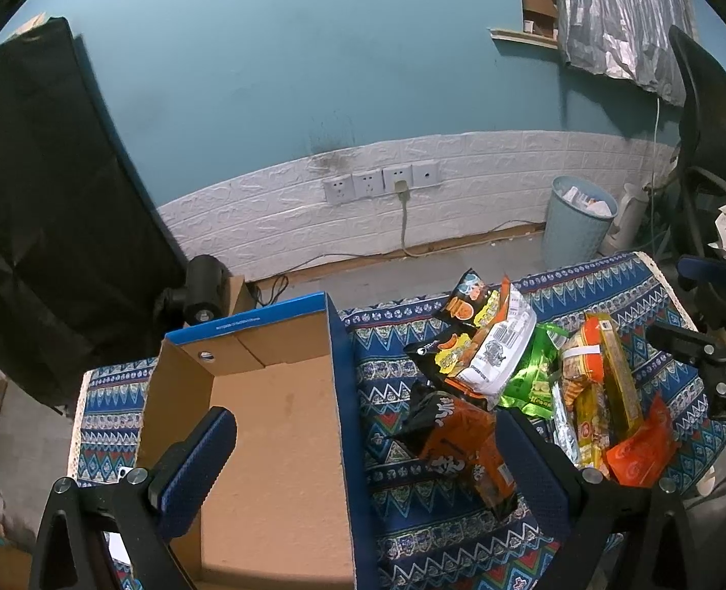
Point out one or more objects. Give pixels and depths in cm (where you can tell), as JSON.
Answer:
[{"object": "full wastebasket", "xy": [577, 219], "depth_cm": 74.5}, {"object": "office chair", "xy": [712, 128]}, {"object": "open blue cardboard box", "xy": [263, 433], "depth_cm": 34.8}, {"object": "patterned cloth", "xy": [441, 509], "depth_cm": 25.9}]

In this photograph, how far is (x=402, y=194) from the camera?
2.969ft

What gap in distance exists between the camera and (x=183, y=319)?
0.831m

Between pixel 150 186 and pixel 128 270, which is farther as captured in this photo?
pixel 150 186

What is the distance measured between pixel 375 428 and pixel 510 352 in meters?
0.167

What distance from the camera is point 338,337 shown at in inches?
12.41

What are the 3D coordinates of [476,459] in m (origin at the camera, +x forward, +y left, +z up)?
(0.245, -0.105, -0.149)

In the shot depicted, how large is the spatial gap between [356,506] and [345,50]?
0.840 m

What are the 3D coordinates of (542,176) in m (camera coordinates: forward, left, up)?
(0.892, -0.612, 0.419)

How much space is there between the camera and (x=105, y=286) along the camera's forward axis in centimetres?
53.4

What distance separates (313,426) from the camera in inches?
13.60

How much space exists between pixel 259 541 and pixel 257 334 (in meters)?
0.249

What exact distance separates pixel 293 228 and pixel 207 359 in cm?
61.7

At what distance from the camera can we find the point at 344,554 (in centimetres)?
24.0

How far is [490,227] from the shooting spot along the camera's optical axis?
103.9cm

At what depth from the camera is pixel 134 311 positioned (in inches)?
25.07

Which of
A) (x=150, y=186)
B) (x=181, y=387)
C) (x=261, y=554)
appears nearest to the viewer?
(x=261, y=554)

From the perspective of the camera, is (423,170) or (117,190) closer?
(117,190)
